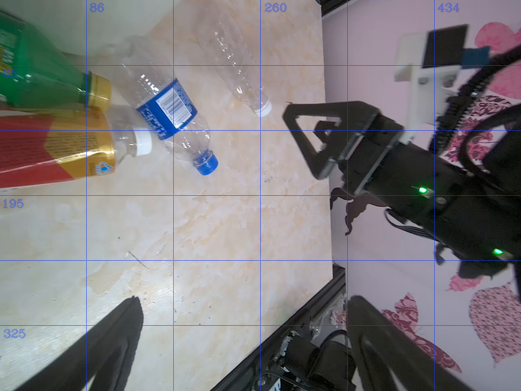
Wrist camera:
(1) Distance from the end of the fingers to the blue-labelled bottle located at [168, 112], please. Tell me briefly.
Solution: Around 20.7 centimeters, I'd say.
